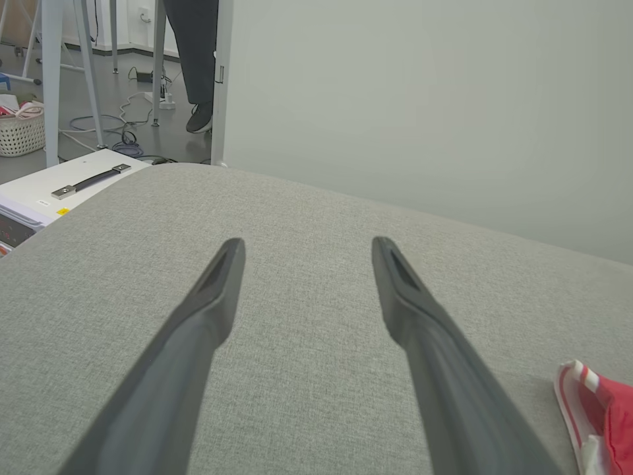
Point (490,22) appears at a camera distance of 53.3cm.
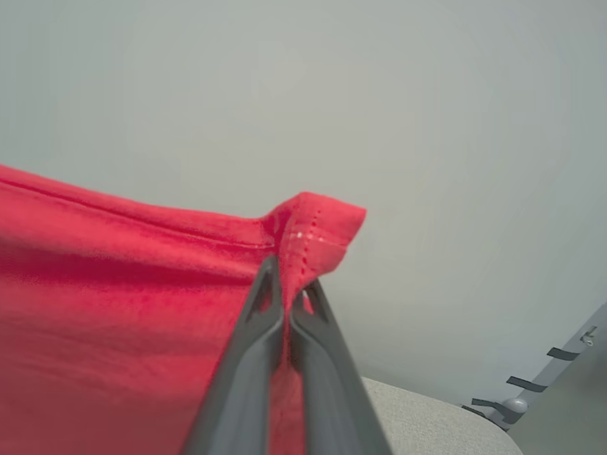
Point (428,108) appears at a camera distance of 47.5cm.
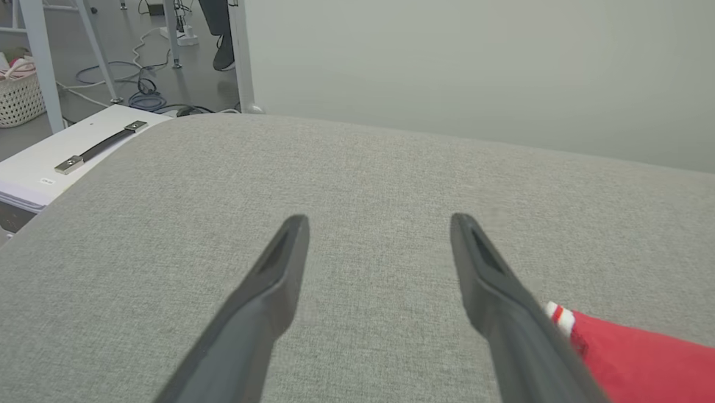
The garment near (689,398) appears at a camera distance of 18.7cm.
